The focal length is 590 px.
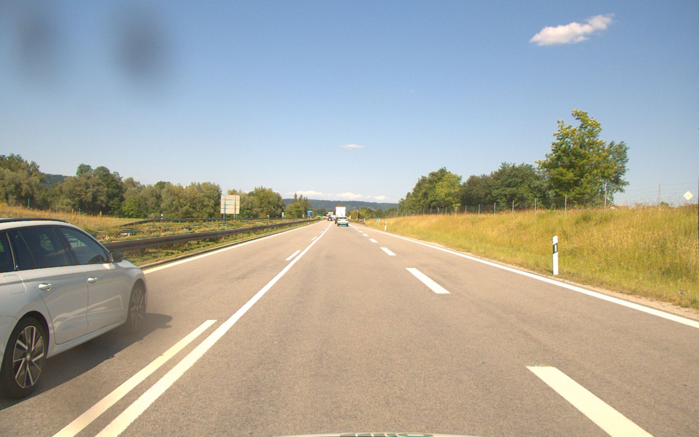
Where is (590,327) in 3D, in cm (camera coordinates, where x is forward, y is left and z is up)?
(841, -336, -153)

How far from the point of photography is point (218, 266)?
58.4 feet

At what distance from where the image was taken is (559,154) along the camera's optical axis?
132 feet

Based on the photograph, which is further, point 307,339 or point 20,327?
point 307,339

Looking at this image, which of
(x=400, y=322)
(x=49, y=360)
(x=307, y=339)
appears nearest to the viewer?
(x=49, y=360)

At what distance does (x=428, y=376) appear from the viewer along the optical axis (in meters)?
5.66

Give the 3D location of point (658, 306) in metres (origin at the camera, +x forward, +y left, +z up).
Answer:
(10.58, -5.45, -1.56)

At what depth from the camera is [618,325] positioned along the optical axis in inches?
337

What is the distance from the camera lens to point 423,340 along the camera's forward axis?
24.2 feet

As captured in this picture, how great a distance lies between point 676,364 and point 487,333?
7.60 ft

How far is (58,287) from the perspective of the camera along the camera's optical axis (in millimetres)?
5563

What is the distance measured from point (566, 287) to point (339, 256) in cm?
1068

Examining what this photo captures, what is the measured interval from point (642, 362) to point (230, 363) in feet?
14.4

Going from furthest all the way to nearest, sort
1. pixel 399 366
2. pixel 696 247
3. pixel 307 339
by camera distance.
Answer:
pixel 696 247 → pixel 307 339 → pixel 399 366

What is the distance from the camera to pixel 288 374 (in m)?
5.71

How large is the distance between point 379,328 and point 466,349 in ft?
5.13

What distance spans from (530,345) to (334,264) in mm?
11794

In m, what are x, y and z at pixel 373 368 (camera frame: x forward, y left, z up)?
(6.00, -0.19, -1.49)

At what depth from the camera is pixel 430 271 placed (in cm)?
1670

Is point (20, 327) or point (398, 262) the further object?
point (398, 262)

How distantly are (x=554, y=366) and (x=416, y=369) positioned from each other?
1.48m

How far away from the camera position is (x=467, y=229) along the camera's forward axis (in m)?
44.8

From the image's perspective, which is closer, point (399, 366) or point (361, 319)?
point (399, 366)
